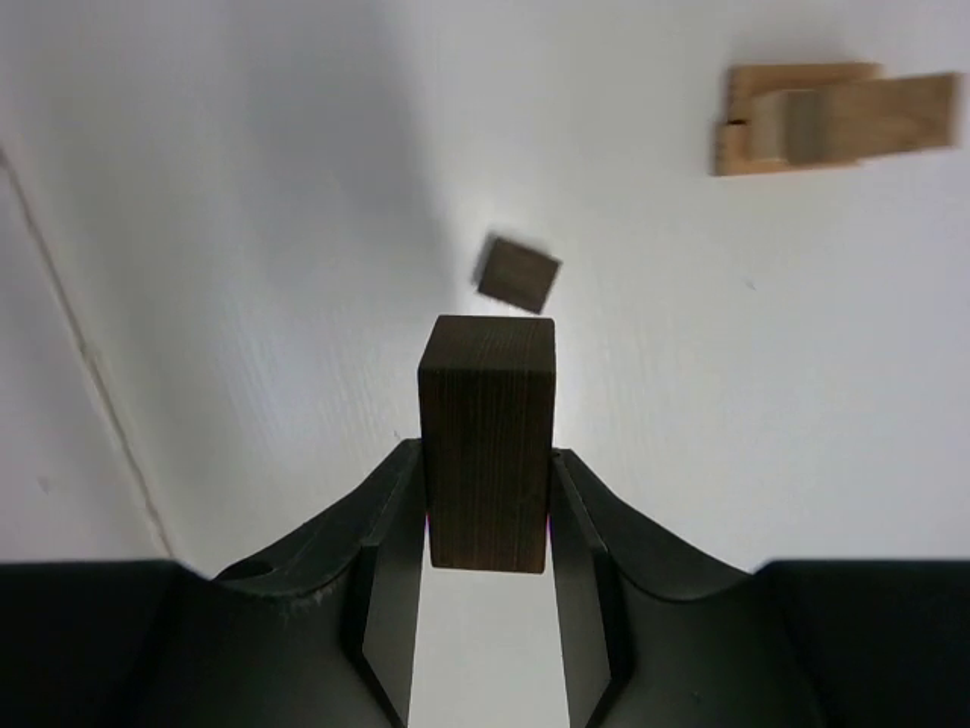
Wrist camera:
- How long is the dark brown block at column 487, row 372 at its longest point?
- I'd say 63 mm.
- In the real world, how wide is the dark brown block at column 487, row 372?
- That'd be about 28 mm.
